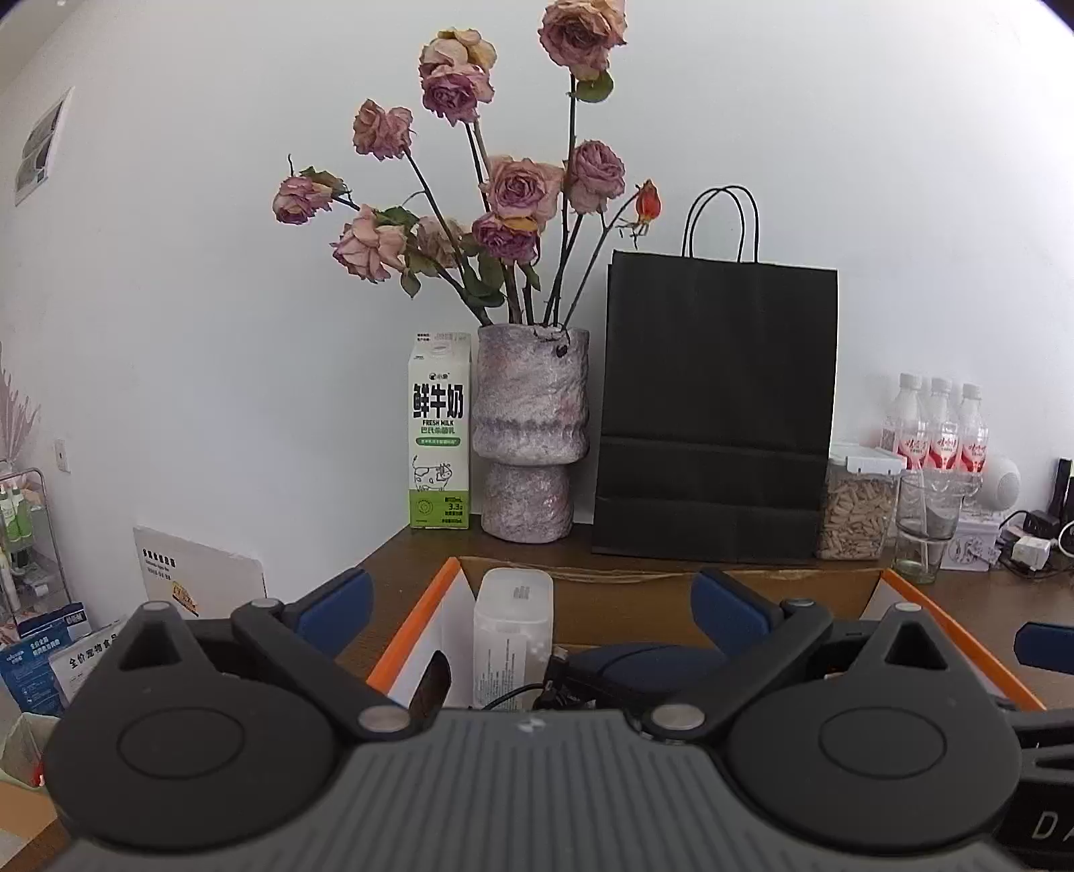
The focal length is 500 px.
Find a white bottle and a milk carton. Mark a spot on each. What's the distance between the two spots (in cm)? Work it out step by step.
White bottle: at (904, 434), depth ≈ 51.4 cm
Milk carton: at (437, 446), depth ≈ 58.2 cm
Difference across the image ≈ 58.6 cm
Depth difference = 58.2 - 51.4 = 6.8 cm
Straight-line distance = √(difference across the image² + depth difference²) = √(58.6² + 6.8²) = 59.0 cm
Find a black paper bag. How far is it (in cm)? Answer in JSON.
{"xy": [721, 355], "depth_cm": 49.8}
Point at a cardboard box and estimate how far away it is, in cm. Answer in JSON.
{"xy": [609, 607], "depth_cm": 33.7}
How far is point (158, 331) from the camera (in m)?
0.760
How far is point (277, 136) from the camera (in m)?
0.646
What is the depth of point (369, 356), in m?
0.685
